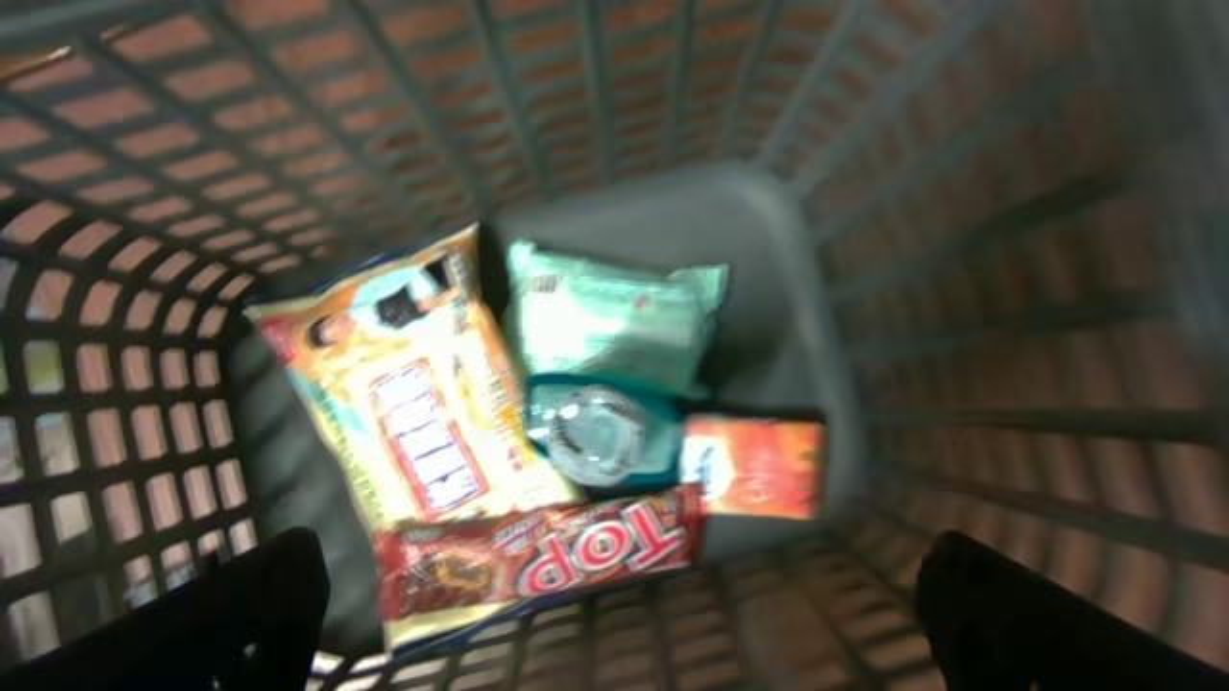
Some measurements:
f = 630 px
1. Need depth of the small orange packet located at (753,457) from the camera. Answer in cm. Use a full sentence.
The estimated depth of the small orange packet located at (753,457) from the camera is 34.9 cm.
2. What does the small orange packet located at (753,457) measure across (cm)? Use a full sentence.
Side to side, the width of the small orange packet located at (753,457) is about 5.3 cm.
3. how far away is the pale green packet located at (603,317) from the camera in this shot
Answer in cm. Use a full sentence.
The estimated depth of the pale green packet located at (603,317) from the camera is 35.5 cm.
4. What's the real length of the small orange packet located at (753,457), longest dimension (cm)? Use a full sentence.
The longest visible dimension of the small orange packet located at (753,457) is 7.9 cm.
